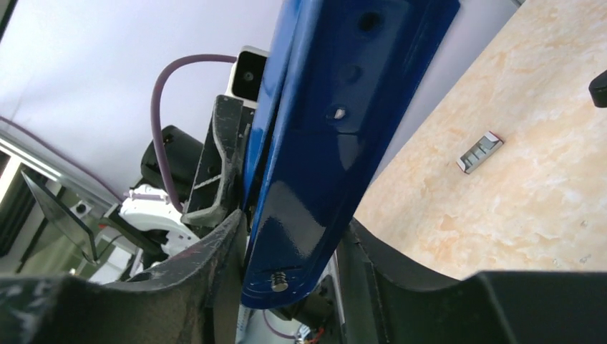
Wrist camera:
> Of the spot at pixel column 119, row 155 and the spot at pixel column 426, row 231, which is a longer way from the camera?
[A] the spot at pixel column 426, row 231
[B] the spot at pixel column 119, row 155
B
> I want to know how far the spot at pixel column 129, row 115 is from the camera.
[A] 43 cm
[B] 78 cm
[C] 24 cm
B
> Where along the depth axis is the spot at pixel column 284, row 45, counting from the camera?
[A] 36 cm
[B] 14 cm
[C] 9 cm
[D] 22 cm
C
> camera to the spot at pixel column 313, row 246 distance pls
[A] 11 cm
[B] 6 cm
A
> what is distance between the spot at pixel column 284, row 45 and the spot at pixel column 129, row 115
[A] 83 cm
[B] 117 cm
A
> Measured from the camera, is the spot at pixel column 451, row 41 farther than the spot at pixel column 555, row 196?
[A] No
[B] Yes
B
